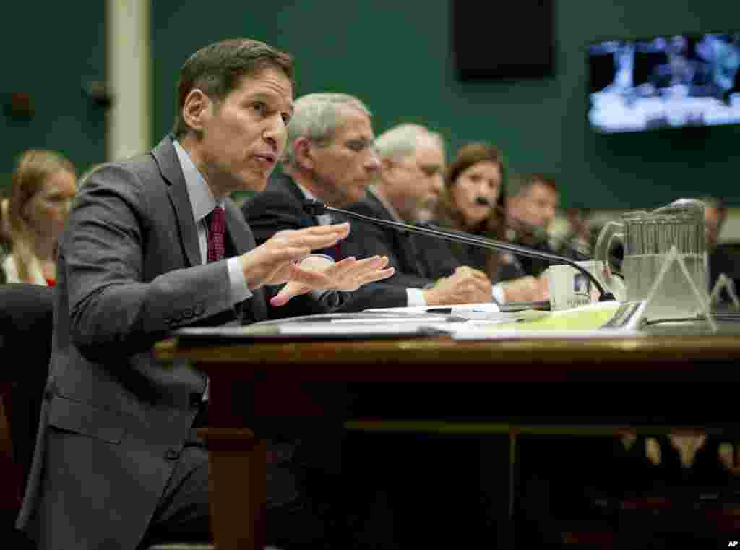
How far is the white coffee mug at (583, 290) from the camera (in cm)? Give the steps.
Edges: (548, 293), (620, 280)
Real span ≈ 15.8 cm
Span in pixels = sqrt((620 - 548)^2 + (293 - 280)^2) = 73 px
Focal length ≈ 970 px
Depth = focal length * real span / span in pixels = 970 * 15.8 / 73 = 209.9 cm
